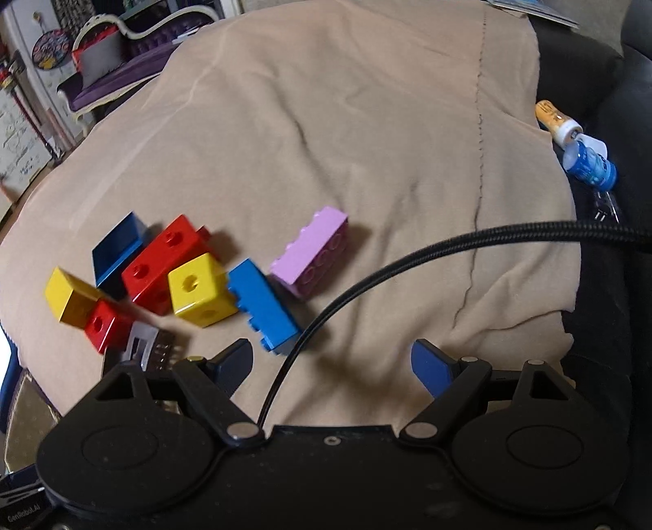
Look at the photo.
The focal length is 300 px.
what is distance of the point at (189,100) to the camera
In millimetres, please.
approximately 429 mm
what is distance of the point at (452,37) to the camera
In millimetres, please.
approximately 356 mm
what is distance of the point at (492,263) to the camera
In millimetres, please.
approximately 205 mm
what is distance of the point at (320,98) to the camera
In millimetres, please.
approximately 343 mm
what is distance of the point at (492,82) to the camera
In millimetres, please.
approximately 346 mm
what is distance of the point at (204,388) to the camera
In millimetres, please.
approximately 71 mm
